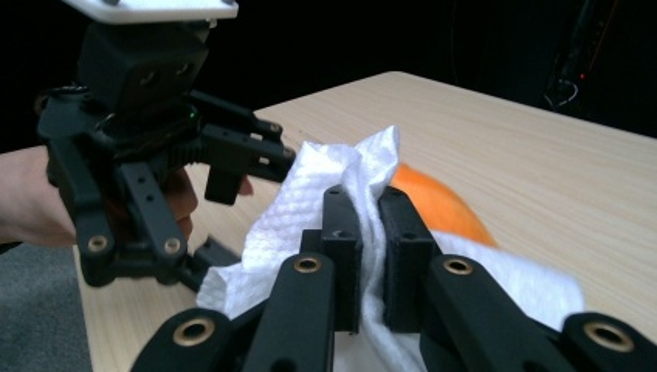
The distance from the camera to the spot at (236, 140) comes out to 17.2 cm.
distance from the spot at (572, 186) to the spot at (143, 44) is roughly 38.8 cm
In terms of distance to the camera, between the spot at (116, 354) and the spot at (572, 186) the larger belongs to the spot at (572, 186).
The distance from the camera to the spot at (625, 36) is 145.1 cm.
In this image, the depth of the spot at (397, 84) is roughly 63.3 cm.
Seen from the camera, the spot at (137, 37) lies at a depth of 13.5 cm.
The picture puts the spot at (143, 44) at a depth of 13.6 cm.
